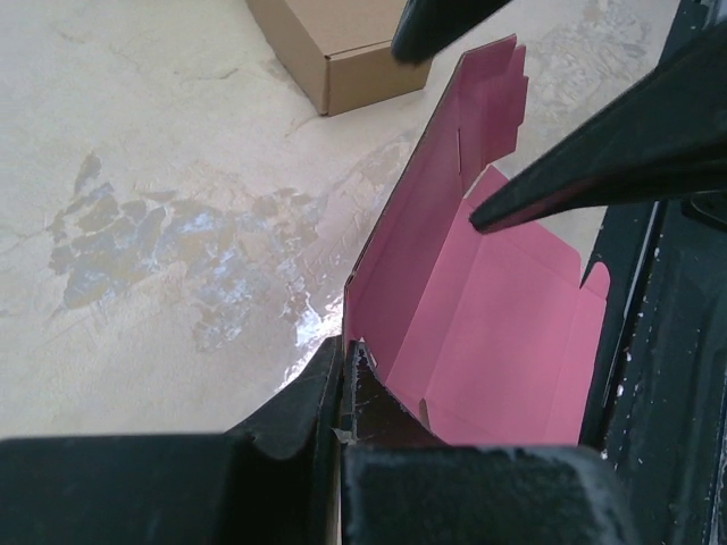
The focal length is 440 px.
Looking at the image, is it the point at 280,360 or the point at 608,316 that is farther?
the point at 608,316

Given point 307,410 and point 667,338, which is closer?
point 307,410

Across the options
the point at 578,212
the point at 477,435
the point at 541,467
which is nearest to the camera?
the point at 541,467

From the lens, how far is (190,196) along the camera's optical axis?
298 millimetres

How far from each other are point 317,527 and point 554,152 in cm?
9.0

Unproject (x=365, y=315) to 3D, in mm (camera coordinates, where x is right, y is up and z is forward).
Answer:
(-2, -14, 162)

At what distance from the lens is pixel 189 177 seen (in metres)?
0.305

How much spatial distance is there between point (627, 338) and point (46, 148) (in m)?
0.412

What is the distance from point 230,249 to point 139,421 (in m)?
0.112

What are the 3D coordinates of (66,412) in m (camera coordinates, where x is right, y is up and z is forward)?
(-0.160, -0.072, 0.230)

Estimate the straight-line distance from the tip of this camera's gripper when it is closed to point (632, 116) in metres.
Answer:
0.103

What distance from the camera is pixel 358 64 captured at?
31.1cm

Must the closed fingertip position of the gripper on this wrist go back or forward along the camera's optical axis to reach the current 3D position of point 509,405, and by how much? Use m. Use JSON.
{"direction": "forward", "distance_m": 0.092}

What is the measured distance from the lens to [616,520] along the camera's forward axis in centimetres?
3.0

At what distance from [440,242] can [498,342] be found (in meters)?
0.066

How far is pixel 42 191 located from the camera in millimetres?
288

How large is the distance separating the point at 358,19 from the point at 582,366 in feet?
0.929

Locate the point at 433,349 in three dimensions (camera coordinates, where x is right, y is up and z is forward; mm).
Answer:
(33, -39, 236)

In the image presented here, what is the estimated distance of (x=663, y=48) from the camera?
436 millimetres

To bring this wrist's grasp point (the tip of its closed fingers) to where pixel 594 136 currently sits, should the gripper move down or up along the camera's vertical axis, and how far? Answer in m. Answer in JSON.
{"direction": "up", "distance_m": 0.053}

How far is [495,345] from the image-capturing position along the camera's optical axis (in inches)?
9.83

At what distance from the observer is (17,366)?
237 mm

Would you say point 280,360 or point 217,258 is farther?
point 217,258

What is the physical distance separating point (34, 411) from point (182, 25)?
1.054ft

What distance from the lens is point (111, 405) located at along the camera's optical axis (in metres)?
0.234

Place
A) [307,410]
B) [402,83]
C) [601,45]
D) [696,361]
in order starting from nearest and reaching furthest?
[307,410] → [696,361] → [402,83] → [601,45]

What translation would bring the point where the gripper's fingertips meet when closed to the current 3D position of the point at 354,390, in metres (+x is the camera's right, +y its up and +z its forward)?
(0.005, -0.001, -0.050)
